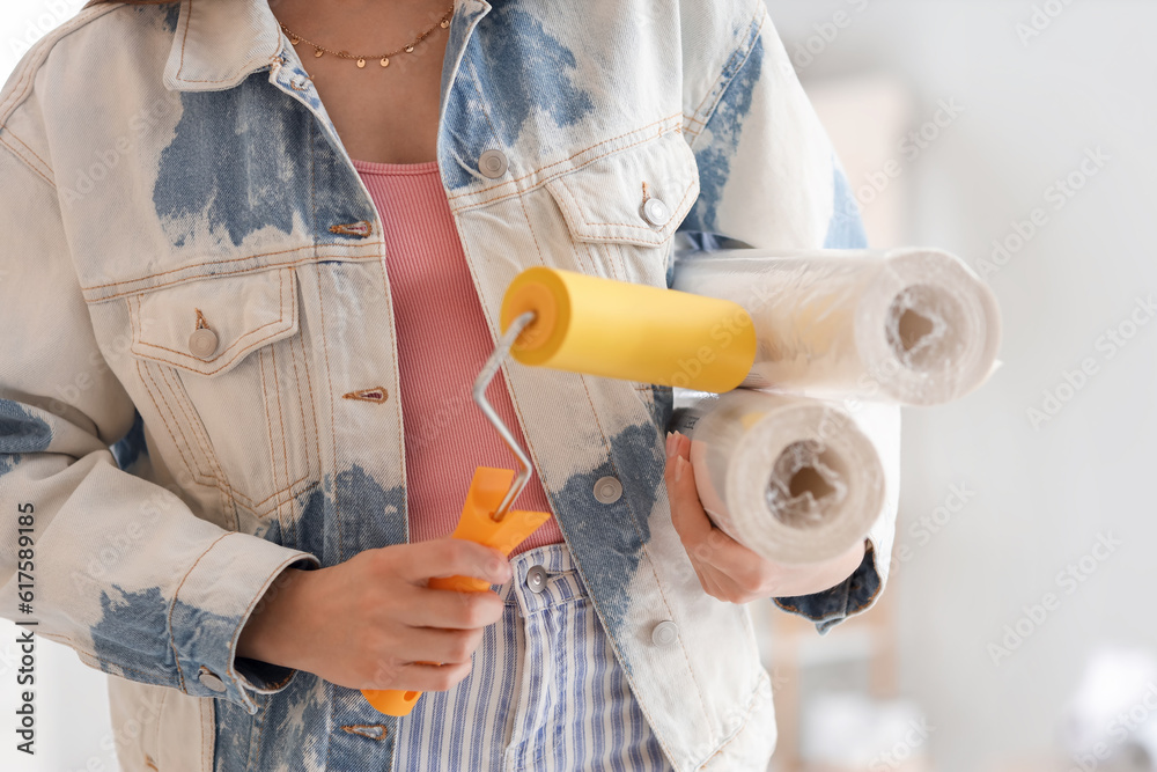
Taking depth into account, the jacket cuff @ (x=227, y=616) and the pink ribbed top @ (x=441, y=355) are 25.0 centimetres apart.
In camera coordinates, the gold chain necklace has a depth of 89.5 centimetres.
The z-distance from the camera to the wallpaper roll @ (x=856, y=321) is 62.6 centimetres.
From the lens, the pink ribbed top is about 84.7 centimetres away.
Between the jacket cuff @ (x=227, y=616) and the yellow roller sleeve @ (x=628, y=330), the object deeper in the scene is the jacket cuff.
